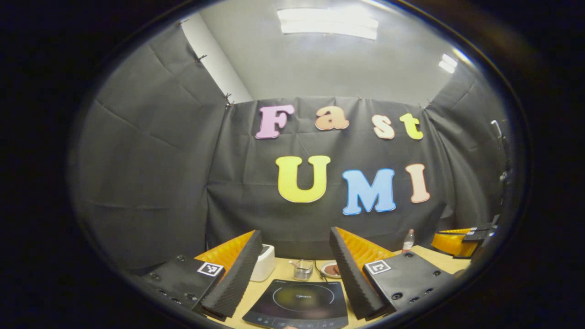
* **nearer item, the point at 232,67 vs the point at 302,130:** the point at 302,130
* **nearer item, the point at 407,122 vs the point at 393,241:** the point at 393,241
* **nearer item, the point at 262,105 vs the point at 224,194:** the point at 224,194
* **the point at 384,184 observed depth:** 848mm
